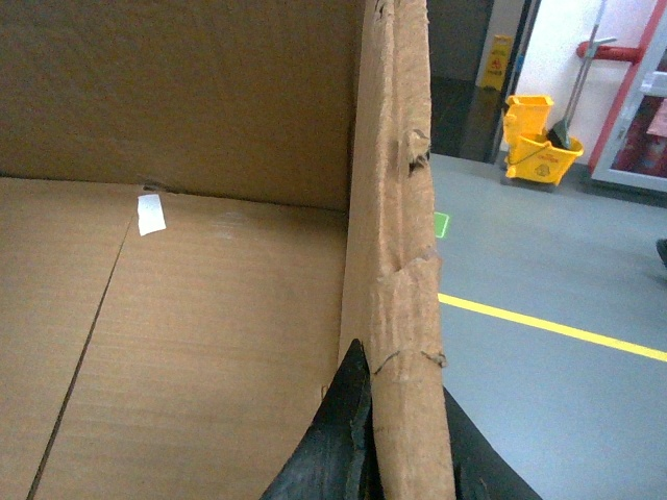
Between the spot at <302, 126> and the small white sticker at <150, 214>, the one lying at greater depth is the small white sticker at <150, 214>.
The distance between the lens and the spot at <227, 250> is 27.7 cm.
Seen from the camera, the spot at <59, 233> lies at a depth of 27.9 cm.
From the viewpoint of this photo, the spot at <334, 285> is 26.8 cm away.
